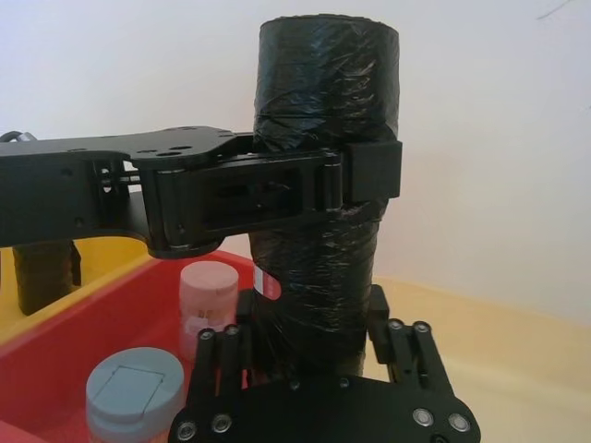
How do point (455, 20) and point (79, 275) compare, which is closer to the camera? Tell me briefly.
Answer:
Point (455, 20) is closer to the camera.
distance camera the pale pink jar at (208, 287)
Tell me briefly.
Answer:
Approximately 29.9 centimetres.
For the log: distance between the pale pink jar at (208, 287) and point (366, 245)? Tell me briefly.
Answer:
The distance is about 19.9 centimetres.
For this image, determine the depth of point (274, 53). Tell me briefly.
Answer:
Roughly 11.5 centimetres.
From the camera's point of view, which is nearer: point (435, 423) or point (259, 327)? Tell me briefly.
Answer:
Point (435, 423) is closest.
